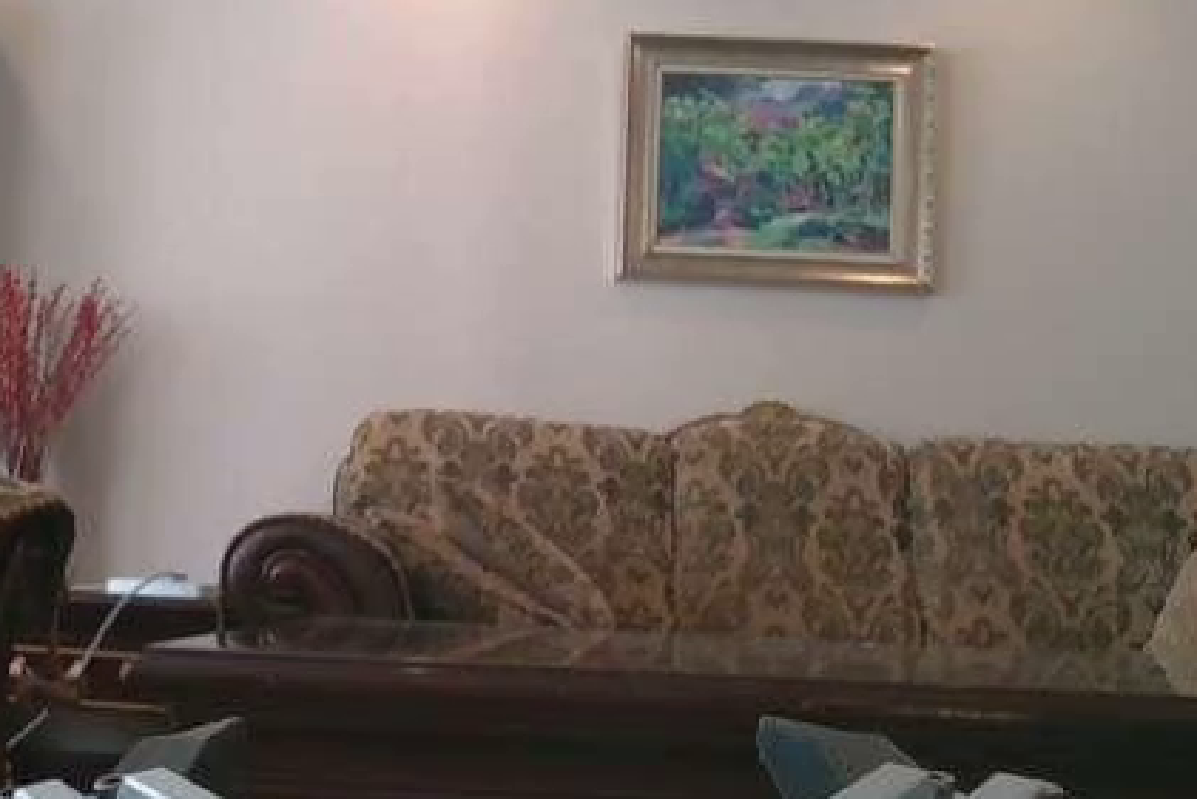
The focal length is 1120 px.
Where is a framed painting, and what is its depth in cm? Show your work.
Pixel: (783, 157)
Edges: (625, 156), (932, 168)
Apparent size = √((932 − 625)² + (168 − 156)²) = 307 px
Real size ≈ 77.3 cm
Depth = focal length × real size / apparent size = 1120 × 77.3 / 307 = 282.0 cm
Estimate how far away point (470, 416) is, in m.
2.566
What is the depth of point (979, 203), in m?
2.814
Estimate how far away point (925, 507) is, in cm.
246.1
